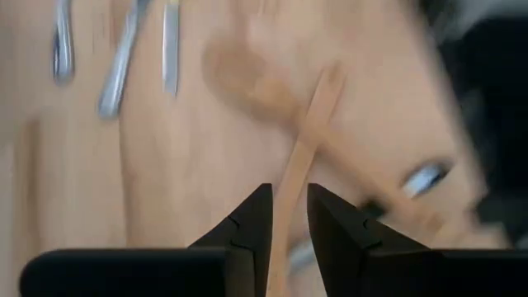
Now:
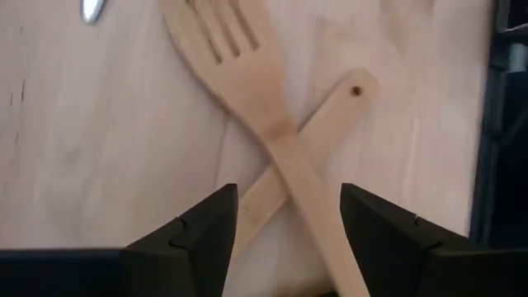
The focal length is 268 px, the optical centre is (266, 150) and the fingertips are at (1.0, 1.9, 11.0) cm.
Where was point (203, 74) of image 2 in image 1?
[240, 103]
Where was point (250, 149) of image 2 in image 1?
[284, 135]
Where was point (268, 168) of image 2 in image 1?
[298, 139]
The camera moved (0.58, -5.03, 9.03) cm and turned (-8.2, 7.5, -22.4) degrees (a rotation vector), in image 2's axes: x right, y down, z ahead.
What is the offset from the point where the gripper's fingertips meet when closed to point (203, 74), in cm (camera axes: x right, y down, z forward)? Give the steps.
In image 1: (240, 103)
Lens distortion: small
With the camera's turn undone = (240, 103) rotated by (8.2, -7.5, 22.4) degrees = (232, 48)
Parallax in x = 232 − 203 = 29 px
Pixels from centre = 232 − 266 = -34 px
Depth = (focal length × move right − pixels from centre × move ahead) ÷ parallax = (268 × 0.58 − (-34) × 9.03) ÷ 29 = (155.44 − (-307.02)) ÷ 29 = 462.46 ÷ 29 = 15.9 cm
Right of the camera = (x − centre x) × depth ÷ focal length = (203 − 266) × 15.9 ÷ 268 = -3.7 cm
Down from the camera = (y − centre y) × depth ÷ focal length = (74 − 150) × 15.9 ÷ 268 = -4.5 cm
Offset = (right, down, depth) − fingertips = (-3.7, -4.5, 15.9) − (1.0, 1.9, 11.0) = (-4.7, -6.4, 4.9) cm
Would the fingertips close on that exact spot? no
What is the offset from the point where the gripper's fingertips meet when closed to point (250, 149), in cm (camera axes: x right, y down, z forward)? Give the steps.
In image 1: (284, 135)
Lens distortion: small
With the camera's turn undone = (284, 135) rotated by (8.2, -7.5, 22.4) degrees = (262, 98)
Parallax in y = 98 − 149 = -51 px
Pixels from centre = 98 − 150 = -52 px
Depth = (focal length × move down − pixels from centre × move ahead) ÷ parallax = (268 × (-5.03) − (-52) × 9.03) ÷ (-51) = (-1348.04 − (-469.56)) ÷ (-51) = -878.48 ÷ (-51) = 17.2 cm
Right of the camera = (x − centre x) × depth ÷ focal length = (250 − 266) × 17.2 ÷ 268 = -1.0 cm
Down from the camera = (y − centre y) × depth ÷ focal length = (149 − 150) × 17.2 ÷ 268 = -0.1 cm
Offset = (right, down, depth) − fingertips = (-1.0, -0.1, 17.2) − (1.0, 1.9, 11.0) = (-2.0, -2.0, 6.2) cm
Would the fingertips close on that exact spot? no
